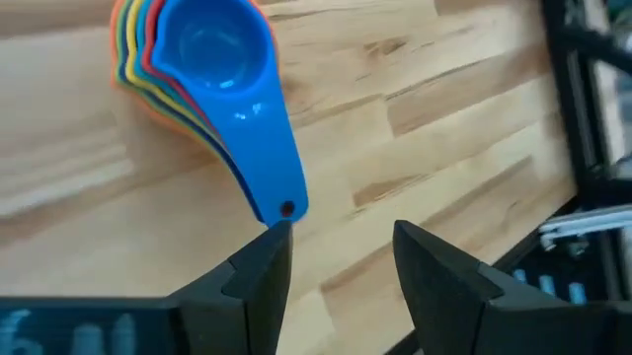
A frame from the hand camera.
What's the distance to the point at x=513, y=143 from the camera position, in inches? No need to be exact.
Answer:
Approximately 15 in.
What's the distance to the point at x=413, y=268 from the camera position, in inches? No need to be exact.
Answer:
Approximately 4 in.
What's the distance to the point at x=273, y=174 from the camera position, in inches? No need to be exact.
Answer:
Approximately 7 in.
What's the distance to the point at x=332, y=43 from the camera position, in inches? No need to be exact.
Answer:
Approximately 11 in.
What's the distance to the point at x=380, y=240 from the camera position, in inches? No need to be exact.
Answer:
Approximately 12 in.
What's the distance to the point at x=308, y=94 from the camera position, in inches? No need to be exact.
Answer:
Approximately 10 in.
